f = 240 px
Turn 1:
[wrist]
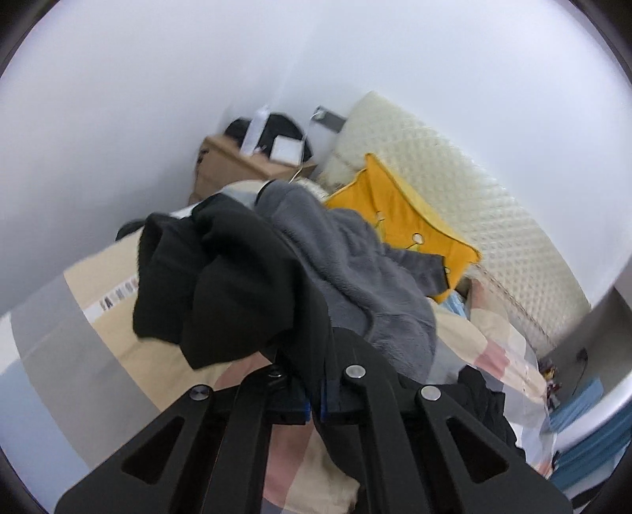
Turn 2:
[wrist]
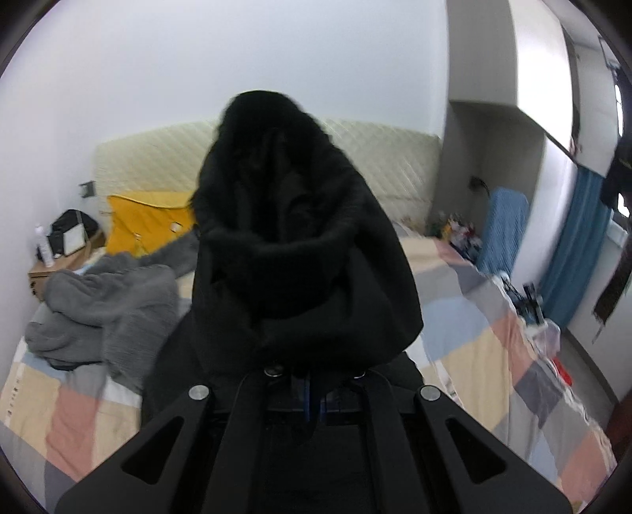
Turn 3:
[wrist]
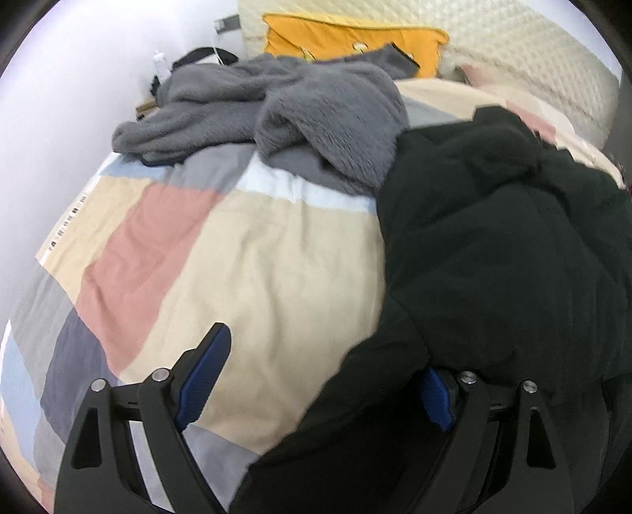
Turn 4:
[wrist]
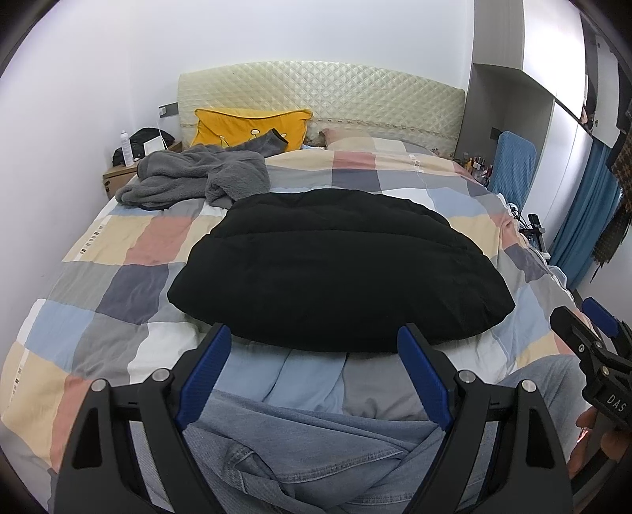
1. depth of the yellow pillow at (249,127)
The depth is 1.077 meters.
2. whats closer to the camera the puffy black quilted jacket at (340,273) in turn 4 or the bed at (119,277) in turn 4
The puffy black quilted jacket is nearer.
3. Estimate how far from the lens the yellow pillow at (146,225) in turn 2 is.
Somewhere near 0.786 meters.
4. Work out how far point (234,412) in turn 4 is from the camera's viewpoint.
It's 0.209 meters away.
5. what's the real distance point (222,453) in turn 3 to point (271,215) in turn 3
The distance is about 0.213 meters.
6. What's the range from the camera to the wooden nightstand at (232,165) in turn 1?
Around 0.886 meters.
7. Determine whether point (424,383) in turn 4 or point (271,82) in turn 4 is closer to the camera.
Point (424,383) in turn 4 is the nearer one.
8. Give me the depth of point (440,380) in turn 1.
That's 0.501 meters.
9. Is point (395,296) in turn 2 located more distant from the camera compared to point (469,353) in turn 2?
no
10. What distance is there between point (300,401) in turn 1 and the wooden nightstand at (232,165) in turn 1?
My estimate is 0.976 meters.
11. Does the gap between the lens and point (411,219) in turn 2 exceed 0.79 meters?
yes
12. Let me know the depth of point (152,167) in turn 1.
Roughly 0.759 meters.
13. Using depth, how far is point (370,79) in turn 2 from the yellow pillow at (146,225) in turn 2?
My estimate is 1.172 meters.
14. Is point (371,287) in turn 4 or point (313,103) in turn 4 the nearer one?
The closer one is point (371,287) in turn 4.
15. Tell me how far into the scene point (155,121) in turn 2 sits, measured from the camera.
About 0.786 meters.
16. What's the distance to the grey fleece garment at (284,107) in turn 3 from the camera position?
0.233 meters.
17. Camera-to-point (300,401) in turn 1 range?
Estimated at 0.069 meters.
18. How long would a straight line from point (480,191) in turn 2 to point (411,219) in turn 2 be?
About 0.548 meters, straight-line.
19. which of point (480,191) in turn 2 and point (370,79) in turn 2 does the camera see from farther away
It's point (480,191) in turn 2.
